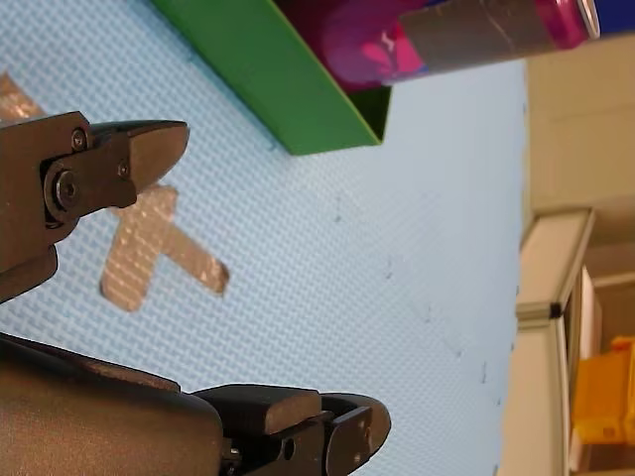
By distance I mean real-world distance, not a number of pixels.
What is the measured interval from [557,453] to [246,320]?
107.0 centimetres

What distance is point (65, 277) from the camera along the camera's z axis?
0.222 m

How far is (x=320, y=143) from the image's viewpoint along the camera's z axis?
1.040 ft

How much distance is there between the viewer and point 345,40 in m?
0.270

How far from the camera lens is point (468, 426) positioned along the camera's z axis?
46.4 centimetres

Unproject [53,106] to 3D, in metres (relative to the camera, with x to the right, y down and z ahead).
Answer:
(-0.077, -0.033, 0.225)

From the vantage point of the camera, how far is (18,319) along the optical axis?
0.658ft

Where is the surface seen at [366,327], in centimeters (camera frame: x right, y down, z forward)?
(4.0, 6.2, 36.5)

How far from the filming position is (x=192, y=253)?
0.270 meters

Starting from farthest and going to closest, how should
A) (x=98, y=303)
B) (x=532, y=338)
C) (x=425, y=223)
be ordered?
(x=532, y=338) → (x=425, y=223) → (x=98, y=303)

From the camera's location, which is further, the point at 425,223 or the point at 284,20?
the point at 425,223

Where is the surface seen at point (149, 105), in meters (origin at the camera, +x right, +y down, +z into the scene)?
(-0.051, -0.037, 0.262)

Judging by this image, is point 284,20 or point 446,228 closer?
point 284,20

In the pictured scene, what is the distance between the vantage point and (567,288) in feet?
4.015

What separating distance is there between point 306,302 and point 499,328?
10.16 inches

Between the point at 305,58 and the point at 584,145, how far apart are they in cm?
140.8

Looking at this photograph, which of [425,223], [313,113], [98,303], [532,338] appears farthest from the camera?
[532,338]

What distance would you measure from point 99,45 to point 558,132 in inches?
58.72

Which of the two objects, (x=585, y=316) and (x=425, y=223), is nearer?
(x=425, y=223)

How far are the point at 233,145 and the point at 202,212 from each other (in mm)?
36

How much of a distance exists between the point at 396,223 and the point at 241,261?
0.139 metres

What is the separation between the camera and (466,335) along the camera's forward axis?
1.549 feet

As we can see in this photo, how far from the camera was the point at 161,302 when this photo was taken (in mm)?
254
